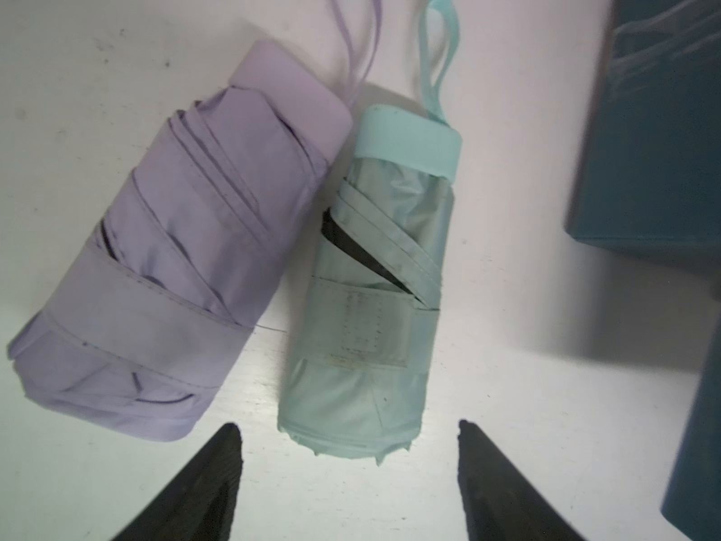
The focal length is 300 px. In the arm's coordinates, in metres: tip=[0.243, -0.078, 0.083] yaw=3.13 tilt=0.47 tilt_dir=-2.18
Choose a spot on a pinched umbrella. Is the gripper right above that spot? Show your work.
Pinched umbrella: at (362, 350)
Spot straight below the gripper: (330, 381)
Error right in the picture ≈ 0.015 m
Error up in the picture ≈ 0.011 m
Picture right, in the arm's axes = (cos(yaw), sin(yaw)) = (cos(3.13), sin(3.13)) = (-1.000, 0.012)
Picture up, in the arm's axes = (-sin(yaw), cos(yaw)) = (-0.012, -1.000)
Move = error right · picture right + error up · picture up = 0.015 · (-1.000, 0.012) + 0.011 · (-0.012, -1.000) = (-0.015, -0.011) m
Goal = tip + move = (0.243, -0.078) + (-0.015, -0.011) = (0.228, -0.089) m
Distance to move = √((-0.015)² + (-0.011)²) = 0.019 m
Lined up (within 0.02 m)? 0.019 < 0.02, so yes
